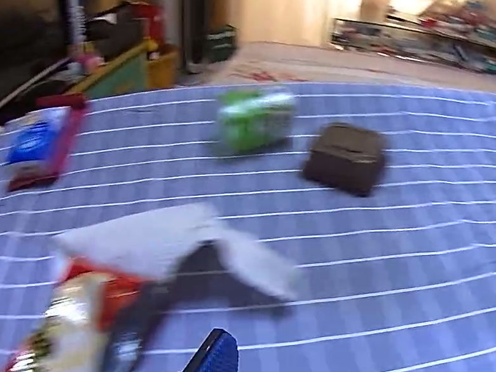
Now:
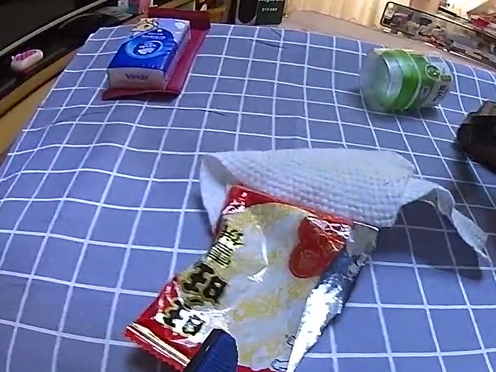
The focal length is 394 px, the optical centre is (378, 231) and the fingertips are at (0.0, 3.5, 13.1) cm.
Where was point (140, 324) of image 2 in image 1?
out of view
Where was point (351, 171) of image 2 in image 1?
[153, 231]
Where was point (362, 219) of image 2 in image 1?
[153, 276]
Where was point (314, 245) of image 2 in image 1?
[111, 304]
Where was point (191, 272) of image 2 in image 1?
[32, 335]
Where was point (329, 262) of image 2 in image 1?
[122, 317]
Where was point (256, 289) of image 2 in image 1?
[75, 344]
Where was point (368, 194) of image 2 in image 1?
[159, 252]
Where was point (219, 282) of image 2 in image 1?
[52, 340]
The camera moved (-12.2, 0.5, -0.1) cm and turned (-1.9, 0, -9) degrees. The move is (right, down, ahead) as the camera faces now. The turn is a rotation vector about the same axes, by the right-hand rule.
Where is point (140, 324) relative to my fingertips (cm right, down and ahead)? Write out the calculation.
Match in image 1: out of view, so can't triangulate
Depth ≈ 13.7 cm
Right of the camera ≈ -9.8 cm
Down from the camera ≈ 3.9 cm
From the fingertips = (right, down, depth) - fingertips = (-9.8, 3.9, 13.7) - (0.0, 3.5, 13.1) = (-9.8, 0.4, 0.6) cm
Would the fingertips close on that exact spot? no
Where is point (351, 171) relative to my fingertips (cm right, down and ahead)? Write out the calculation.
Match in image 1: (153, 231)
Lens distortion: too large to triangulate
Depth ≈ 21.2 cm
Right of the camera = (x - centre x) * depth / focal length = (351 - 378) * 21.2 / 394 = -1.5 cm
Down from the camera = (y - centre y) * depth / focal length = (171 - 231) * 21.2 / 394 = -3.2 cm
From the fingertips = (right, down, depth) - fingertips = (-1.5, -3.2, 21.2) - (0.0, 3.5, 13.1) = (-1.5, -6.7, 8.1) cm
Would the fingertips close on that exact spot? no
